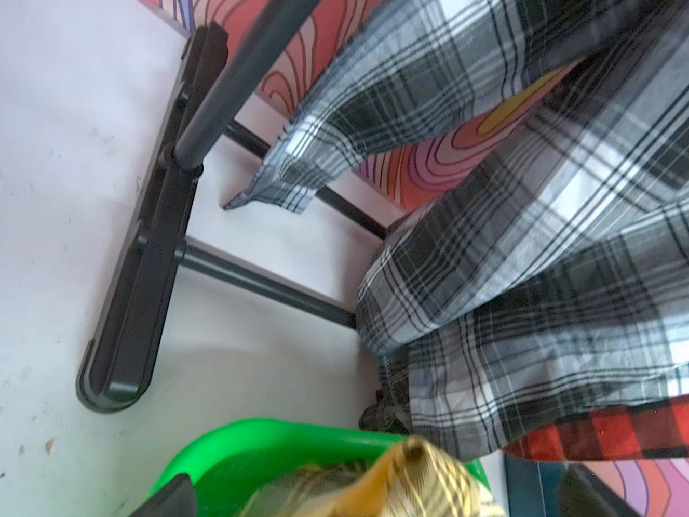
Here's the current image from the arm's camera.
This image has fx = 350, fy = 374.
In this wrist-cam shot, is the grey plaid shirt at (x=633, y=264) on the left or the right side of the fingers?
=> right
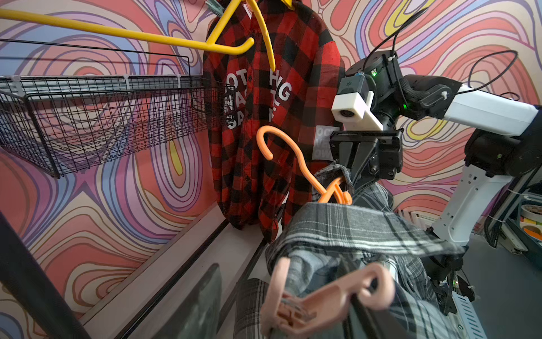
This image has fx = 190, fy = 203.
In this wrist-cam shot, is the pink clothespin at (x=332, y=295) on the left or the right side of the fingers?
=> right
